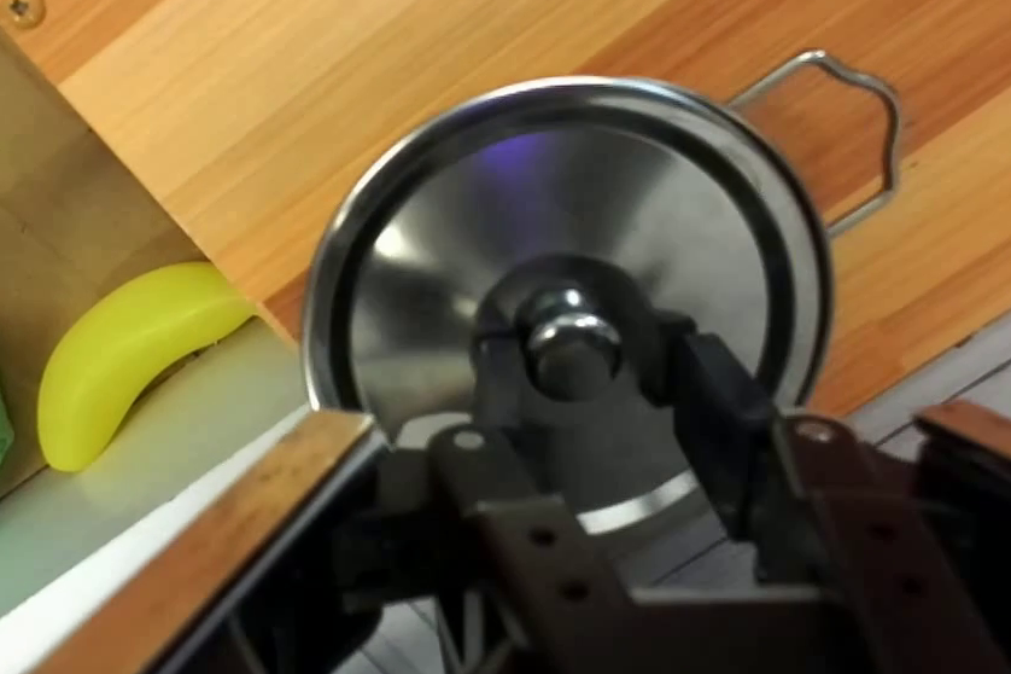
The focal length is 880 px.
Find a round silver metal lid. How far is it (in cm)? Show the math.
Position in the image: (606, 169)
Edge pixels: (312, 272), (823, 227)
Size in the image = √((823 − 312)² + (272 − 227)²) = 513 px
Actual size ≈ 9.8 cm
Depth = focal length × actual size ÷ size in the image = 880 × 9.8 ÷ 513 = 16.8 cm
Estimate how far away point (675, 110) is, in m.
0.160
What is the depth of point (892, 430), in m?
0.207
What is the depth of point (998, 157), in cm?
19.5
